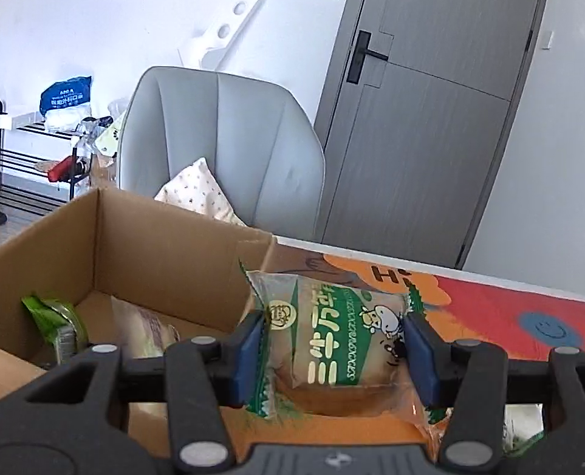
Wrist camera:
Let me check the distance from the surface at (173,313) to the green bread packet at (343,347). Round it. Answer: ~10 inches.
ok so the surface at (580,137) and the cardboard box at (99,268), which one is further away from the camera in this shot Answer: The surface at (580,137).
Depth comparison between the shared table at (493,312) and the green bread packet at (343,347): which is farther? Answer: The shared table.
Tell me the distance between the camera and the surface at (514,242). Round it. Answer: ~64 inches.
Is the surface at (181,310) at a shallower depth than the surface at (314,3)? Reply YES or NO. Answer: YES.
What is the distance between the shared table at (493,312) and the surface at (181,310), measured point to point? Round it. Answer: ~15 inches.
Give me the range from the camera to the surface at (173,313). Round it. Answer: ~14 inches.
